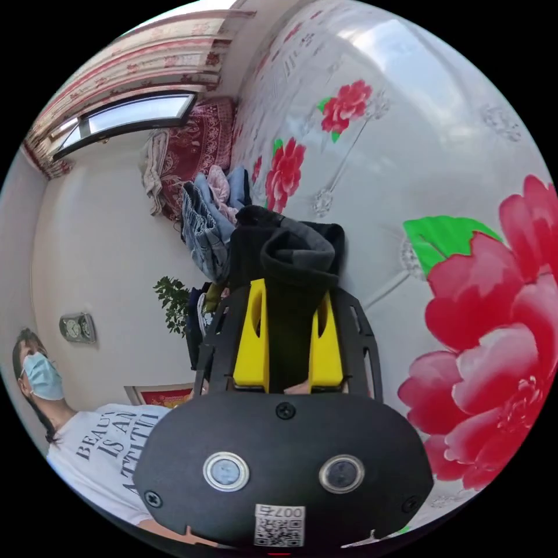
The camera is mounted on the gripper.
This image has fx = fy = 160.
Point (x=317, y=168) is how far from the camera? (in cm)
16.2

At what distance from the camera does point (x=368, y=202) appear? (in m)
0.108

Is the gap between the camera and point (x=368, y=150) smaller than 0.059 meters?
no

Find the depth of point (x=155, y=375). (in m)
1.193

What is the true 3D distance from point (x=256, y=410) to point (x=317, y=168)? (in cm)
22.0

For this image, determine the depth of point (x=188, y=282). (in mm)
1282

